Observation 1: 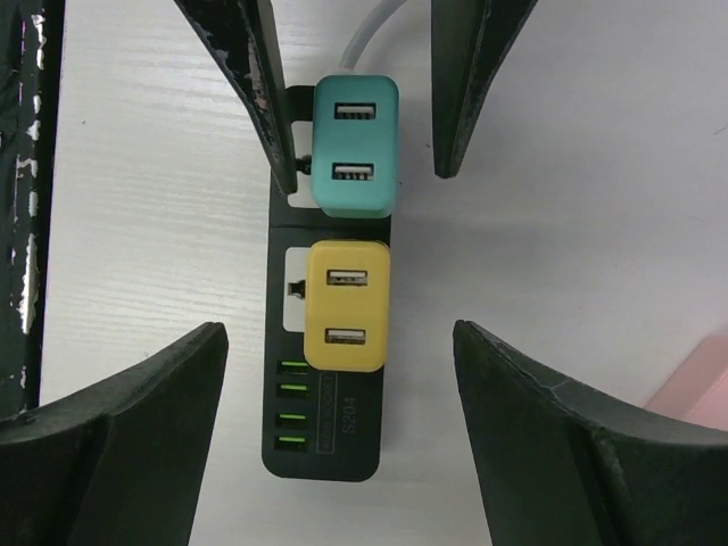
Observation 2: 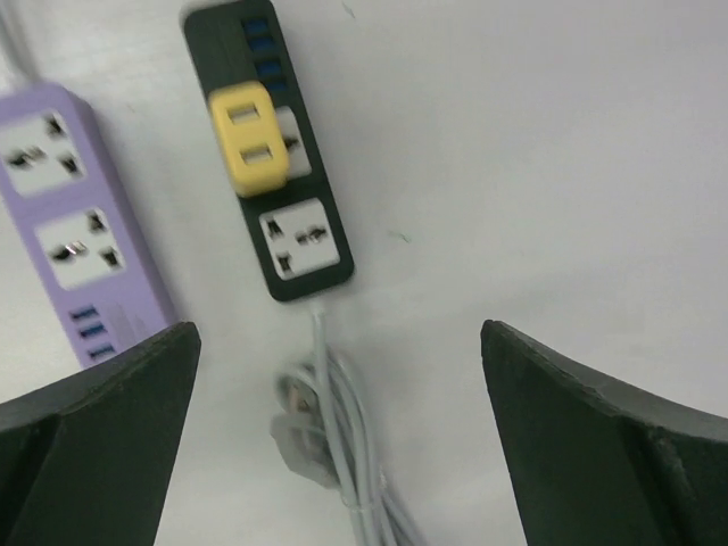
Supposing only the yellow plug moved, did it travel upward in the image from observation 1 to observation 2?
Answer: yes
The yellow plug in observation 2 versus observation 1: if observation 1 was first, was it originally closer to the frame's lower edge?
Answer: yes
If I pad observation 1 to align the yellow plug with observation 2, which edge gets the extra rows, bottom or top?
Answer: bottom
